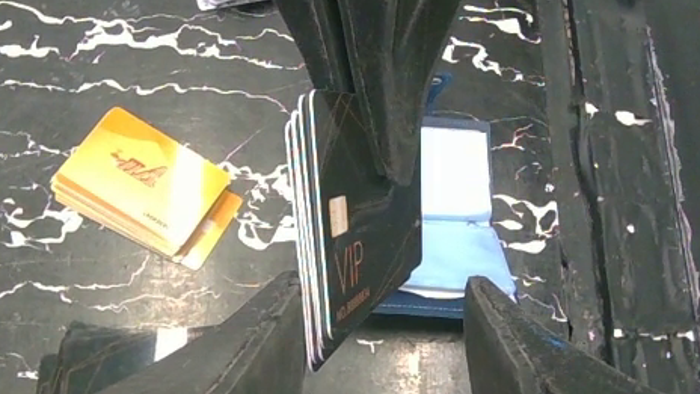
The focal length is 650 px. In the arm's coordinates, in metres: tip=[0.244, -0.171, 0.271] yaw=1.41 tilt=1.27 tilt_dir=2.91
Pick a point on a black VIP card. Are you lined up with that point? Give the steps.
Black VIP card: pixel (367, 221)
Where the gripper would land if lowered straight down: (371, 303)
Offset right in the picture ≈ -0.002 m
Offset up in the picture ≈ 0.020 m
Picture right, in the arm's axes = (cos(yaw), sin(yaw)) = (cos(1.41), sin(1.41)) = (0.160, 0.987)
Picture up, in the arm's axes = (-sin(yaw), cos(yaw)) = (-0.987, 0.160)
Move = offset right × picture right + offset up × picture up = -0.002 × (0.160, 0.987) + 0.020 × (-0.987, 0.160) = (-0.020, 0.001) m
New position = tip + move = (0.244, -0.171) + (-0.020, 0.001) = (0.224, -0.170) m
Distance to move = √((-0.020)² + 0.001²) = 0.02002 m
Lined up (within 0.02 m)? 0.02002 ≥ 0.02, so no
